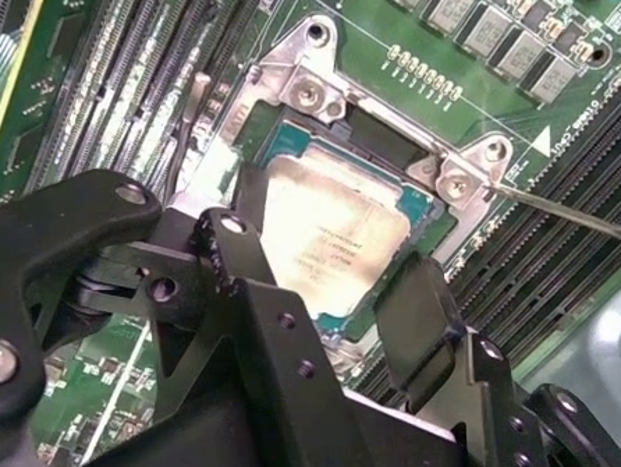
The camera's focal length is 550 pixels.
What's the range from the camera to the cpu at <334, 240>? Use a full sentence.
In camera coordinates, the cpu at <334, 240> has a depth of 15.6 cm.
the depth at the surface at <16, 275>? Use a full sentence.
As far as I can tell, the surface at <16, 275> is 7.5 cm from the camera.
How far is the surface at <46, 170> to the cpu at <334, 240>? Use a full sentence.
Measured point to point, the surface at <46, 170> and the cpu at <334, 240> are 8.2 cm apart.
